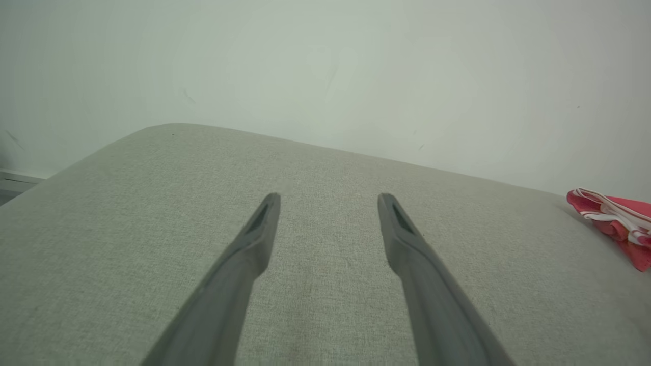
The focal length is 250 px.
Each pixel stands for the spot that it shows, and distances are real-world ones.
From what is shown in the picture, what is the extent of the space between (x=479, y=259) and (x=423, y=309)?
0.257m

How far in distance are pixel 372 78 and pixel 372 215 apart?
0.366 metres

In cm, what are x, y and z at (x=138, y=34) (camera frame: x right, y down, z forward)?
(-38.1, -30.3, 47.6)

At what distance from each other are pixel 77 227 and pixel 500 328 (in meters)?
0.386

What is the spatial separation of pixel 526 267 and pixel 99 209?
18.02 inches

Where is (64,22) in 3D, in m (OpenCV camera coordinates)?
(-0.530, -0.327, 0.454)

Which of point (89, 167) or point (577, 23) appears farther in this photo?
point (577, 23)

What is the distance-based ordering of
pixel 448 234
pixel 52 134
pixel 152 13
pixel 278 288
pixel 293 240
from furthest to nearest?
pixel 52 134
pixel 152 13
pixel 448 234
pixel 293 240
pixel 278 288

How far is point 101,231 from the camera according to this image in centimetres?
21.6

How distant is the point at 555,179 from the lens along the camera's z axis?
27.19 inches

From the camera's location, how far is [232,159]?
1.159 feet

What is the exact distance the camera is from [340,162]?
410 millimetres

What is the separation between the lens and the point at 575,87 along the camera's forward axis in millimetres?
561

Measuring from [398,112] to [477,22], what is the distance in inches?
9.20

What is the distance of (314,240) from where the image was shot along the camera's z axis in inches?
9.74

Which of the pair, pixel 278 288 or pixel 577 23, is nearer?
pixel 278 288

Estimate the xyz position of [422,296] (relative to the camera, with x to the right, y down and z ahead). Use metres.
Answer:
(0.025, 0.029, 0.065)

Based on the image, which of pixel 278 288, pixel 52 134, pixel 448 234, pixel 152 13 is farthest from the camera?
pixel 52 134

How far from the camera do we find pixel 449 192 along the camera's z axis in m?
0.394

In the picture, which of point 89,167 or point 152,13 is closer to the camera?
point 89,167

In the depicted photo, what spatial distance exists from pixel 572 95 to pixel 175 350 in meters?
0.852

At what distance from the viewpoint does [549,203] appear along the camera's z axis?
0.463m

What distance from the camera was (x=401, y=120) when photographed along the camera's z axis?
23.21 inches
